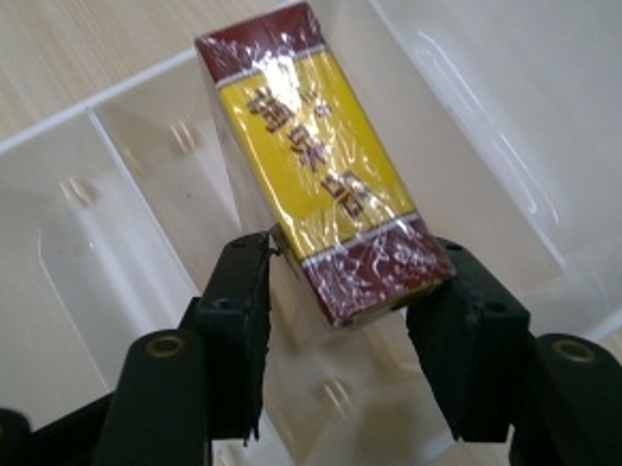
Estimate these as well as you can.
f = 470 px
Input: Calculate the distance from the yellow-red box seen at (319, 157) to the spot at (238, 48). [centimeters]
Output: 3.1 centimeters.
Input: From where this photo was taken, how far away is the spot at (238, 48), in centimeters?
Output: 9.4 centimeters.
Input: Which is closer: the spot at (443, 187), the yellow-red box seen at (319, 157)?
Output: The yellow-red box seen at (319, 157).
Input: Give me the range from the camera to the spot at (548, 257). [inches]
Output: 8.3 inches.
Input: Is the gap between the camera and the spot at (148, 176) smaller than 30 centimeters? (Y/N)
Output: Y.
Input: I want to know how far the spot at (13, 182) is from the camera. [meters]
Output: 0.165 meters.
